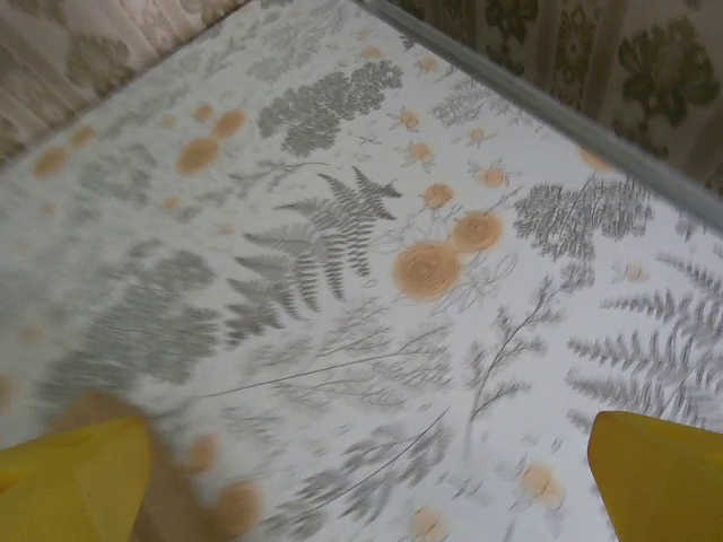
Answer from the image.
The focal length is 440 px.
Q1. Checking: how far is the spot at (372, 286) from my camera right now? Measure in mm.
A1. 282

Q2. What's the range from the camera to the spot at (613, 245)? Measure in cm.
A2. 25.4

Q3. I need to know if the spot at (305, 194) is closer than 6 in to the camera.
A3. no

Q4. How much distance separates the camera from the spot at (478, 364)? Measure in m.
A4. 0.242

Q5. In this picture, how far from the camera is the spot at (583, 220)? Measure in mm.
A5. 266

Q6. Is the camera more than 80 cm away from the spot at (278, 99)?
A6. no

